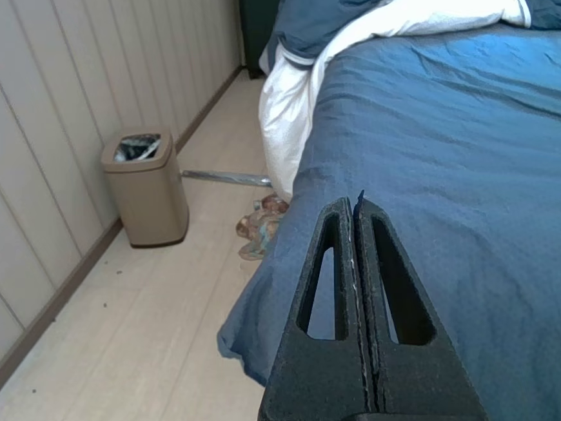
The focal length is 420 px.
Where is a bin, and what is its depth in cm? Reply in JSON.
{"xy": [143, 180], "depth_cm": 95.7}
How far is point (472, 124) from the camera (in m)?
0.541
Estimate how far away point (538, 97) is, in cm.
60.9
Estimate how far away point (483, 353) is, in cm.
36.9
